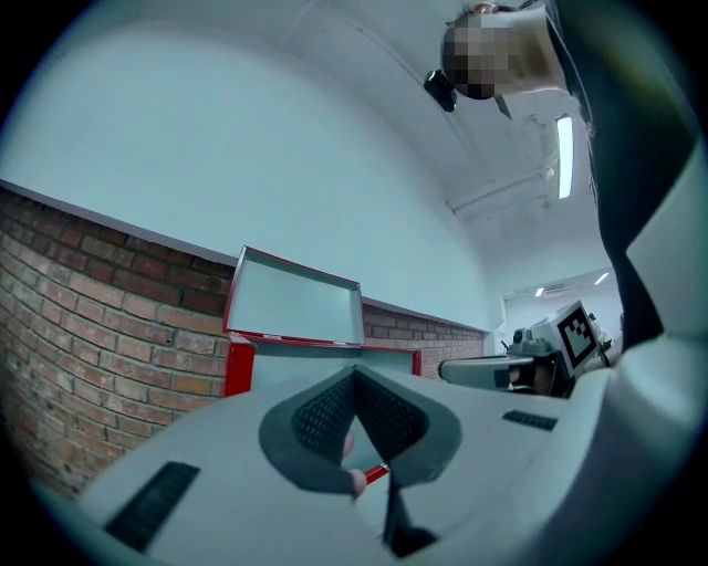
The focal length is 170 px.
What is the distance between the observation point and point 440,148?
54.02 inches

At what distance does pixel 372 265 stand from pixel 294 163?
1.559ft

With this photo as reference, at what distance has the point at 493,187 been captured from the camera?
1313 millimetres

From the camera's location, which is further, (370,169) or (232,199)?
(370,169)

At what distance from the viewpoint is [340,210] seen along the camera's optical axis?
1.927 ft

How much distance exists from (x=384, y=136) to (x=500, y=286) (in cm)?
310.4

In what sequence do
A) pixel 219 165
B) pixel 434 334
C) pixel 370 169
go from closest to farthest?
1. pixel 219 165
2. pixel 370 169
3. pixel 434 334

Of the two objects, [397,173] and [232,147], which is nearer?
[232,147]

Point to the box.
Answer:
[321,359]

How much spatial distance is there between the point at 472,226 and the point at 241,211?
127.03 inches

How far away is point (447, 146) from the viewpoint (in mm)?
1330

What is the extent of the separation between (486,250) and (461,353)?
8.053 ft

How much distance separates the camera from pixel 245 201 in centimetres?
37.3

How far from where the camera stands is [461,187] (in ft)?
5.78

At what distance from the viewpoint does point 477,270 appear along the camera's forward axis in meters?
2.17

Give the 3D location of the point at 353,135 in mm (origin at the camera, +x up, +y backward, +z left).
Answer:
(848, -769, 2)

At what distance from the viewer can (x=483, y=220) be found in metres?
2.27

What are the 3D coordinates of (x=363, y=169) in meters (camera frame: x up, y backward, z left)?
(0.576, -0.747, -0.048)
